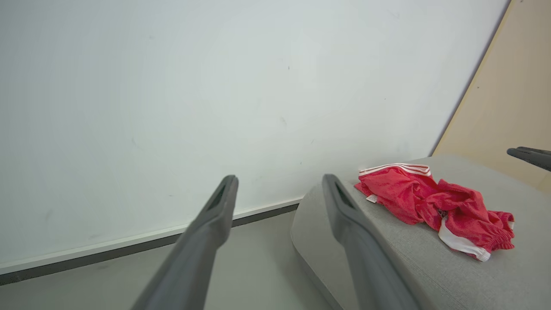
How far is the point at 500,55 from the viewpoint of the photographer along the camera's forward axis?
1080 millimetres

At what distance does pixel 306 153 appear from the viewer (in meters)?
0.85

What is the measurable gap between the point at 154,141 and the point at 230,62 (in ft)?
0.92

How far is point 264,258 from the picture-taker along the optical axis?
2.397 feet

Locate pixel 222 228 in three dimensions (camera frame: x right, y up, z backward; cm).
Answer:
(-2.1, -2.5, -8.3)

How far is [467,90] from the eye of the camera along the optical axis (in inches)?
49.91

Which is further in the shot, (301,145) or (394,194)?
(301,145)

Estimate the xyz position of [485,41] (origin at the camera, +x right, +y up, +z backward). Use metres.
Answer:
(1.248, 0.738, -1.162)

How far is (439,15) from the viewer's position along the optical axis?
838mm

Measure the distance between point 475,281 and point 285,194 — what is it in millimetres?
642

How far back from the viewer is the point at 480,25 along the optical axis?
1048 millimetres

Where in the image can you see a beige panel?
[508, 85]

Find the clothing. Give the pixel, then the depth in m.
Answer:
(430, 203), 0.439 m

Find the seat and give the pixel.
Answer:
(473, 271)

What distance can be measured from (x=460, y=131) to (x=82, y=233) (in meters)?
1.93

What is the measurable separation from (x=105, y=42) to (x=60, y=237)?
19.77 inches

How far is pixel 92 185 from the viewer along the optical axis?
50.1 cm

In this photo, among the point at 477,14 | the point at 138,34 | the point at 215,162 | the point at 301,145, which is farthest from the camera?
the point at 477,14

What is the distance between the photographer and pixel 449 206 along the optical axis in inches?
16.61

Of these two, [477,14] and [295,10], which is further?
[477,14]
